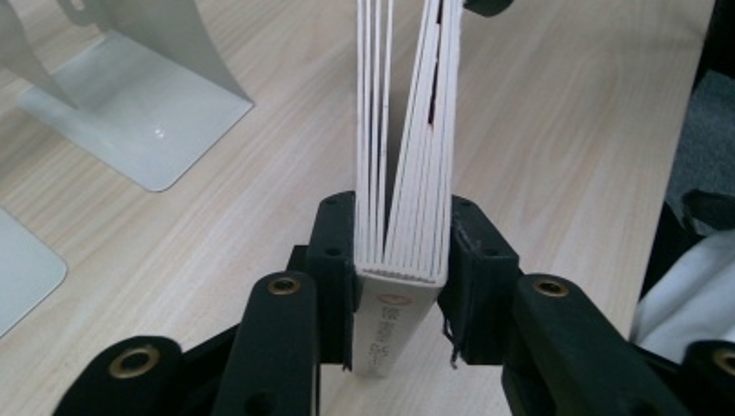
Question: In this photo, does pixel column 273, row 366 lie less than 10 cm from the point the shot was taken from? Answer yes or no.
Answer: Yes.

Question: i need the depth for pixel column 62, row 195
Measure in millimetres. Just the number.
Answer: 219

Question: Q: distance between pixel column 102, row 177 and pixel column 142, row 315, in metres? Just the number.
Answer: 0.091

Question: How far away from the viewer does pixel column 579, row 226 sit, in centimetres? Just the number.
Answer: 22.2

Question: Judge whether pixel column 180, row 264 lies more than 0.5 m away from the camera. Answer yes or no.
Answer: No.

